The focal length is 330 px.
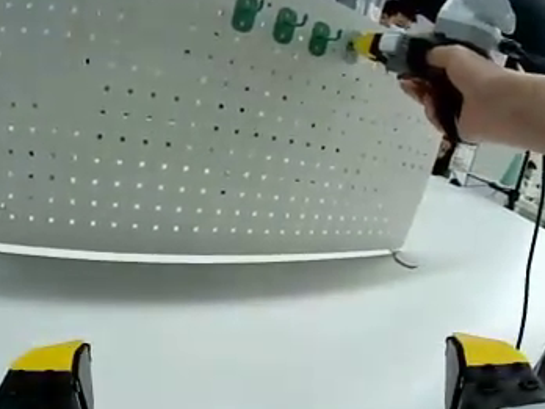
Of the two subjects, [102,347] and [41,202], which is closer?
[102,347]

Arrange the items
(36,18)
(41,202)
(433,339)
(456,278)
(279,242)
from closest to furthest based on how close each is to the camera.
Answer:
(36,18)
(41,202)
(433,339)
(279,242)
(456,278)

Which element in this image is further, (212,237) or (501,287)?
(501,287)

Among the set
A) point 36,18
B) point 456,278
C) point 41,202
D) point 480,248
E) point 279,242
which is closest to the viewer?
point 36,18

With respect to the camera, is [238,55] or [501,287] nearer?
[238,55]

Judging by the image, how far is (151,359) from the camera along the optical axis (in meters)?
0.260

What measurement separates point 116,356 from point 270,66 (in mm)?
345

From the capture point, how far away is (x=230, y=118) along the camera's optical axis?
37.1cm

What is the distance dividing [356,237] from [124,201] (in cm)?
37.4

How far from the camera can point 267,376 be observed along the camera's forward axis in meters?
0.280

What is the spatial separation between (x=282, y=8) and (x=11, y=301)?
1.435 ft

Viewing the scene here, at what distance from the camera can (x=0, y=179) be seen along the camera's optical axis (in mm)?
275

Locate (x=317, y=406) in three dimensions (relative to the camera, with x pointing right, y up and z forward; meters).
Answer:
(0.040, -0.181, 0.256)

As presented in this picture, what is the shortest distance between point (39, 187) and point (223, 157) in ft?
0.721

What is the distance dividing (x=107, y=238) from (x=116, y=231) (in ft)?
0.053

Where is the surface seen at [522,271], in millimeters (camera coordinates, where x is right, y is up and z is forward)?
(674, -190, 698)

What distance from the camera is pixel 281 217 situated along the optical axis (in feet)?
1.516

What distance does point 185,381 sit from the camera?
0.818 ft

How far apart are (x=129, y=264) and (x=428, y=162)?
20.56 inches

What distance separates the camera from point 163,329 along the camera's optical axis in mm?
300

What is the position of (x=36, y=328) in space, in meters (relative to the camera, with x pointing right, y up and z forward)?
(-0.218, -0.118, 0.236)

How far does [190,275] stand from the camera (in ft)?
1.318

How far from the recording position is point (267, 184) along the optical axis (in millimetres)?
430
